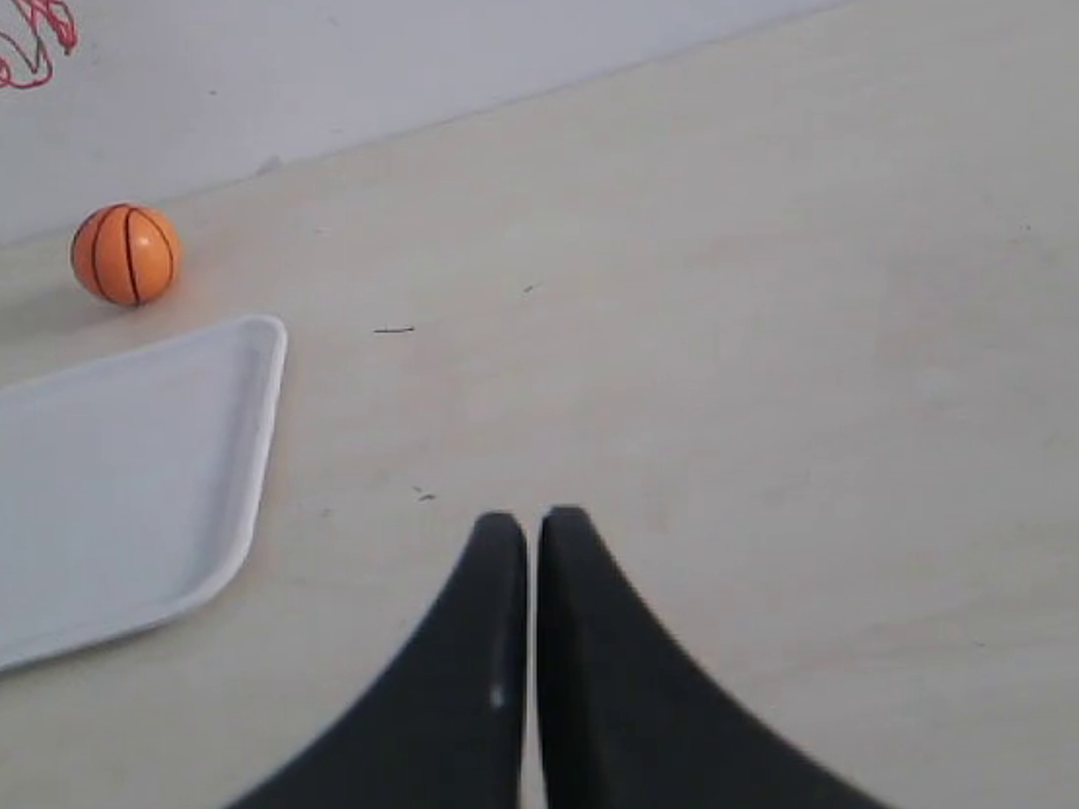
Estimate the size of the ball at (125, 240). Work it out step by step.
Physical size ≈ 5.7 cm
Endpoints: (125, 205), (125, 304)
Apparent size = 304 − 205 = 99 px
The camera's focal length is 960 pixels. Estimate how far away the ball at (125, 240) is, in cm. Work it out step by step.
Distance from the camera = focal length × physical size ÷ apparent size = 960 × 5.7 ÷ 99 = 55.3 cm
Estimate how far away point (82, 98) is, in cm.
65.2
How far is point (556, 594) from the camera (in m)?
0.095
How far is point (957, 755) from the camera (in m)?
0.252
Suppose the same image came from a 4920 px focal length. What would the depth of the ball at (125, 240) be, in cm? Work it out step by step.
Distance from the camera = focal length × physical size ÷ apparent size = 4920 × 5.7 ÷ 99 = 283.3 cm
